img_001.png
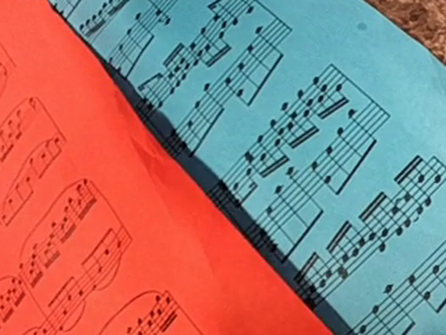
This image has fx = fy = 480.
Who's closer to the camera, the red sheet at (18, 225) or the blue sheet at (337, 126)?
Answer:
the blue sheet
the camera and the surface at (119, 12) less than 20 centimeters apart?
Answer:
yes
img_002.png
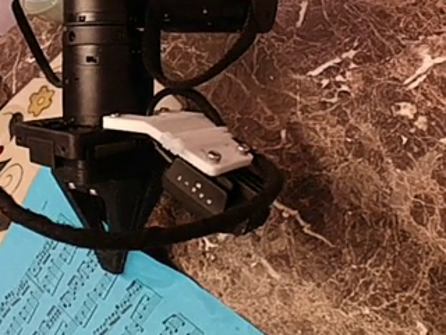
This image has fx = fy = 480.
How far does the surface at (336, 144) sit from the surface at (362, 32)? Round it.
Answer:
roughly 10 centimeters
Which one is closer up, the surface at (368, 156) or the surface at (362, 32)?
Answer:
the surface at (368, 156)
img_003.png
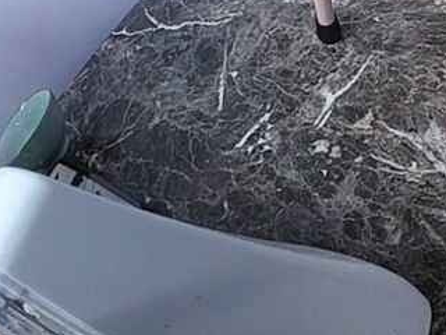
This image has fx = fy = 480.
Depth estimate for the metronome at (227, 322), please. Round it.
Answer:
roughly 13 centimeters
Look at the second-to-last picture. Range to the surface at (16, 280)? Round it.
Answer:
roughly 34 centimeters
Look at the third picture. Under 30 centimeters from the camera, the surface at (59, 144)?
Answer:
no
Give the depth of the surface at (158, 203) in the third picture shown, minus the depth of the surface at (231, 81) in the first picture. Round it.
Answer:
27 centimeters
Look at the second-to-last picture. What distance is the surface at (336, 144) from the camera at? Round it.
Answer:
roughly 30 centimeters
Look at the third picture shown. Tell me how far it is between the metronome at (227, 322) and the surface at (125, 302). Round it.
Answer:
roughly 3 centimeters
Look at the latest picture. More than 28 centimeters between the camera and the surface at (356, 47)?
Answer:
yes
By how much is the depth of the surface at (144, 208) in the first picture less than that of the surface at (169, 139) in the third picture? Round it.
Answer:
31 centimeters
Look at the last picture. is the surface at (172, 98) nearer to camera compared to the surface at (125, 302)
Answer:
no
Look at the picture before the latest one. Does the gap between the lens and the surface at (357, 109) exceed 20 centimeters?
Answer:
yes
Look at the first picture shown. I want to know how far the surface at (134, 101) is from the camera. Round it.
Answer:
roughly 16 centimeters
